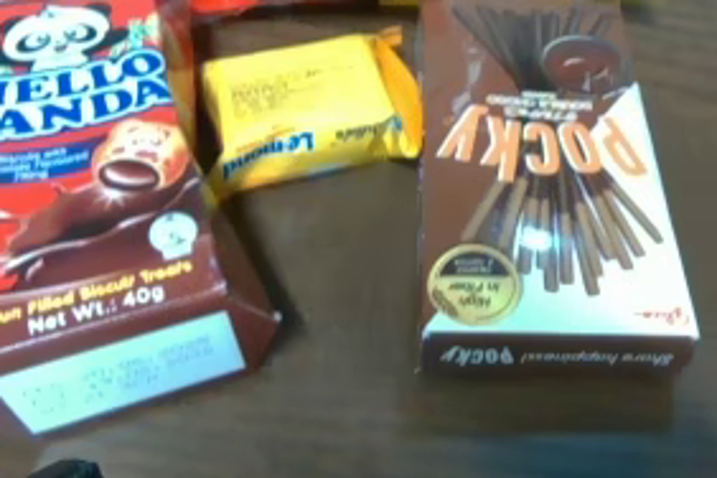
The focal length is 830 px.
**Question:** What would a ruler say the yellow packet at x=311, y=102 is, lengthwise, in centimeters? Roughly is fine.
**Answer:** close to 6 centimeters

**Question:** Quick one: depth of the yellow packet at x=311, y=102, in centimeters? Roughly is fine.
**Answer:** I'd say 27 centimeters.

